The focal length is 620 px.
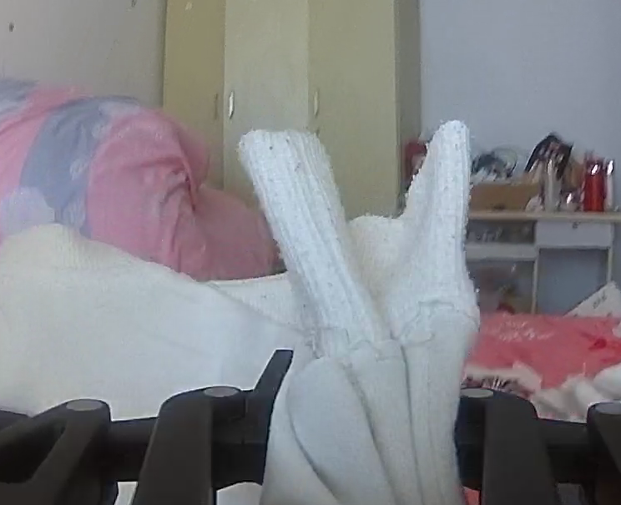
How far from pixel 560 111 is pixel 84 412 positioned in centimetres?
258.0

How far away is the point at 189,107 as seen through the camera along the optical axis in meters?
2.56

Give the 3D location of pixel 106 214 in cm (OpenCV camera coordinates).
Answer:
(-37.8, -6.8, 111.3)

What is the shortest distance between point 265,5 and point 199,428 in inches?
98.70

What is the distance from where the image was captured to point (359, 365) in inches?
4.07

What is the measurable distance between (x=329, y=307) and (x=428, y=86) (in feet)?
8.53

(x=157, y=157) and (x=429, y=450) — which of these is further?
(x=157, y=157)

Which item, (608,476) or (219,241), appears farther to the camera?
(219,241)

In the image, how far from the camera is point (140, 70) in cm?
249.6

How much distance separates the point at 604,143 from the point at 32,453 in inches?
101.29

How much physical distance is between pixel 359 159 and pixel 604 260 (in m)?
1.00

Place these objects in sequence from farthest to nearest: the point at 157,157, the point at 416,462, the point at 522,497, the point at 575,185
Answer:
the point at 575,185, the point at 157,157, the point at 416,462, the point at 522,497

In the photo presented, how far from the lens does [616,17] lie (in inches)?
87.70

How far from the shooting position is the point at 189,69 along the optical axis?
2554 mm

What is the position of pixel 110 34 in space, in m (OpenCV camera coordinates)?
(-0.811, -0.862, 2.309)

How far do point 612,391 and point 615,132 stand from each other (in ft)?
7.36

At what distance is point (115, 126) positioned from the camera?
121.9 centimetres

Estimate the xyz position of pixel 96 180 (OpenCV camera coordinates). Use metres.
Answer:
(-0.405, -0.132, 1.126)

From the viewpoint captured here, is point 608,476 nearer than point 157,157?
Yes

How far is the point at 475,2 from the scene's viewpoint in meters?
2.47

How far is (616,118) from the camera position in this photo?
226.5cm

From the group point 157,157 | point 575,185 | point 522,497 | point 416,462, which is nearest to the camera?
point 522,497

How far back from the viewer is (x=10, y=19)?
1.83 metres
